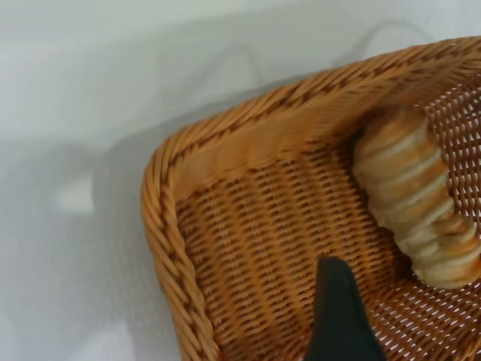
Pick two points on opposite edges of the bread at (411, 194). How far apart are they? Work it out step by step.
Real size: about 13.9 cm
Edges: (376, 117), (455, 288)
Size in the image = sqrt((455 - 376)^2 + (288 - 117)^2) = 188 px
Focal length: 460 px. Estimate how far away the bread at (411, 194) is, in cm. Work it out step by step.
Distance from the camera = focal length * real size / size in the image = 460 * 13.9 / 188 = 34.0 cm
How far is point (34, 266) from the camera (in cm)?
27.1
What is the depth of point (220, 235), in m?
0.31
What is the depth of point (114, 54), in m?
0.29
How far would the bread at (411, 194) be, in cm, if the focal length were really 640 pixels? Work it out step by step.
Distance from the camera = focal length * real size / size in the image = 640 * 13.9 / 188 = 47.3 cm
